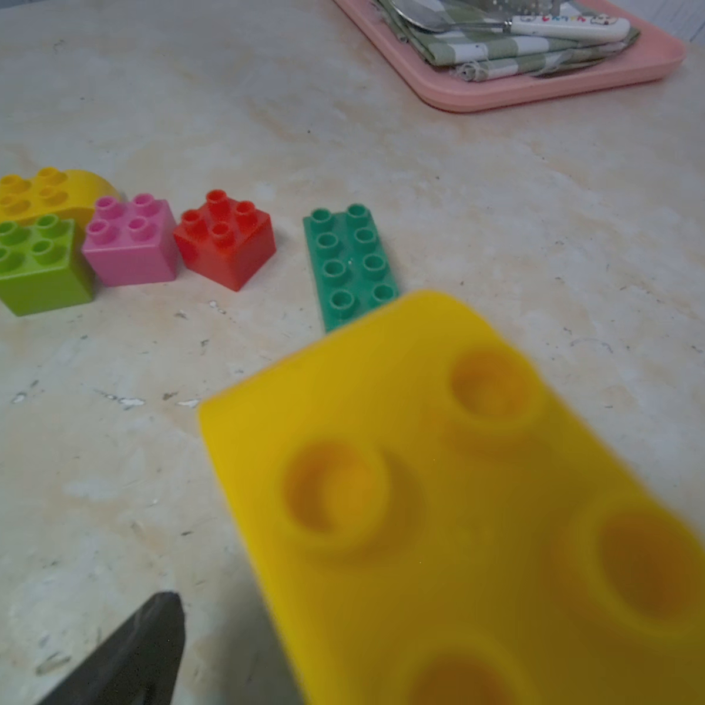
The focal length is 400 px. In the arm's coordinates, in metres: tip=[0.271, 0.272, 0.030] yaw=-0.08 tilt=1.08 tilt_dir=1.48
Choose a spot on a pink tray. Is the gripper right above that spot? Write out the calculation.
Pink tray: pixel (650, 60)
Where the gripper would land: (356, 610)
Offset right in the picture ≈ 0.209 m
Offset up in the picture ≈ 0.323 m
Picture right, in the arm's axes = (cos(yaw), sin(yaw)) = (cos(-0.08), sin(-0.08)) = (0.997, -0.080)
Picture up, in the arm's axes = (-sin(yaw), cos(yaw)) = (0.080, 0.997)
Move = offset right × picture right + offset up × picture up = 0.209 × (0.997, -0.080) + 0.323 × (0.080, 0.997) = (0.234, 0.305) m
Goal = tip + move = (0.271, 0.272) + (0.234, 0.305) = (0.505, 0.577) m
Distance to move = √(0.234² + 0.305²) = 0.384 m
Lined up (within 0.02 m)? 0.384 ≥ 0.02, so no
